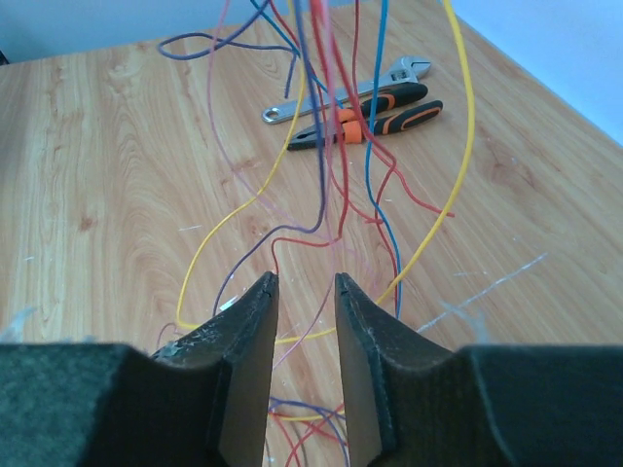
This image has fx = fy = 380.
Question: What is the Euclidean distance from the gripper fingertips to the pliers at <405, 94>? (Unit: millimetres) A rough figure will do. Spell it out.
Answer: Three hundred ninety-one millimetres.

